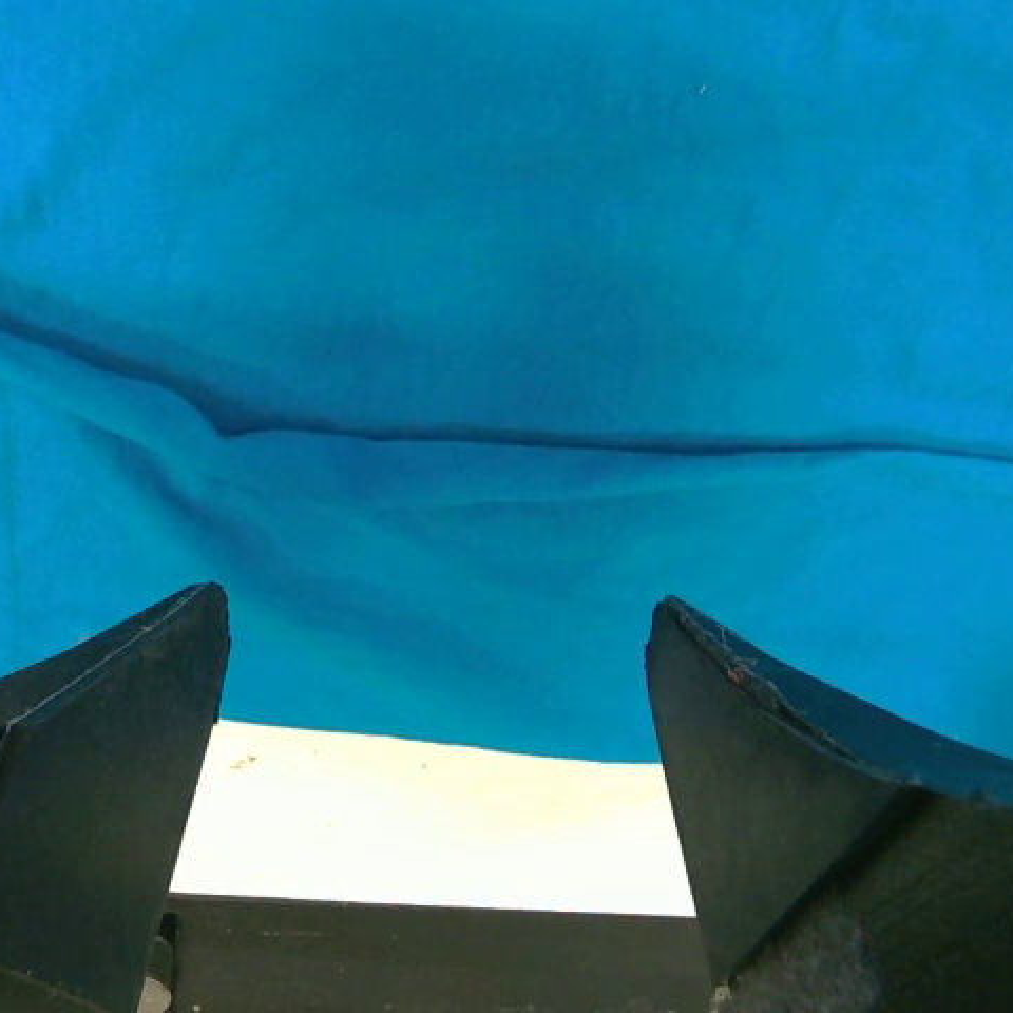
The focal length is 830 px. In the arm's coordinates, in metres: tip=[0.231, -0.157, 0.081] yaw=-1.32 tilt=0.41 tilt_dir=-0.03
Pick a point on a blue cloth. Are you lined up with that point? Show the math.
Blue cloth: pixel (463, 332)
Going straight down, the gripper lands at: (413, 458)
Offset right in the image ≈ 0.012 m
Offset up in the image ≈ 0.032 m
Image right, in the arm's axes = (cos(yaw), sin(yaw)) = (cos(-1.32), sin(-1.32)) = (0.248, -0.969)
Image up, in the arm's axes = (-sin(yaw), cos(yaw)) = (0.969, 0.248)
Move = offset right × image right + offset up × image up = 0.012 × (0.248, -0.969) + 0.032 × (0.969, 0.248) = (0.034, -0.004) m
Goal = tip + move = (0.231, -0.157) + (0.034, -0.004) = (0.265, -0.161) m
Length of the move = √(0.034² + (-0.004)²) = 0.034 m
Lined up (within 0.02 m)? 0.034 ≥ 0.02, so no
